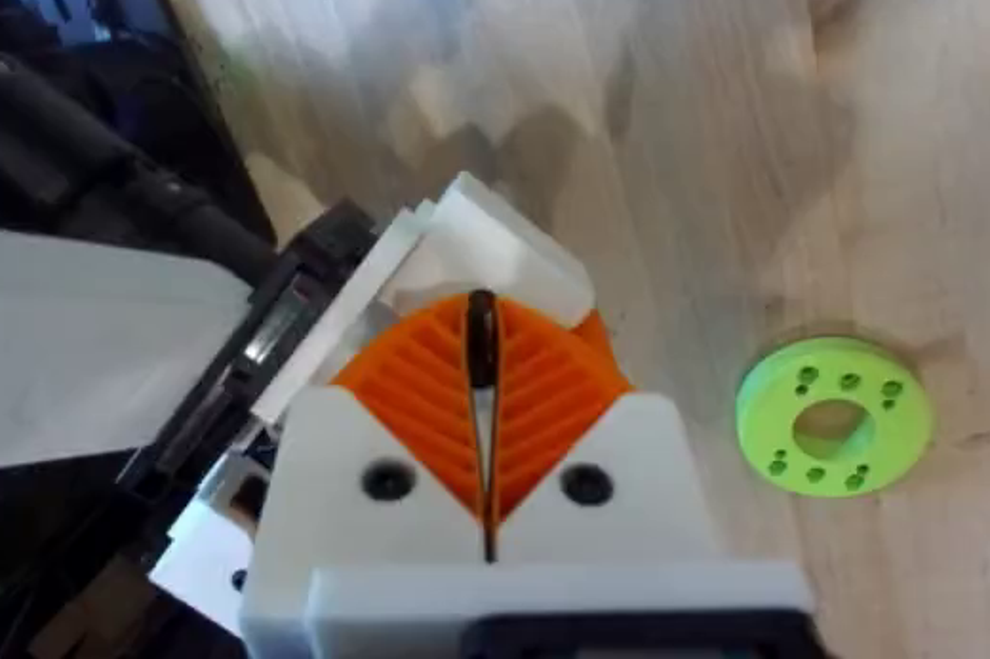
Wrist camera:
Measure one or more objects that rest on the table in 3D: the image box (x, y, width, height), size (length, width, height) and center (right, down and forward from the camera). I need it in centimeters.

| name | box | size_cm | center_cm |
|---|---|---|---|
| green round object | [737, 337, 196, 160] | [8.9, 8.8, 2.0] | [17.2, 4.3, 36.8] |

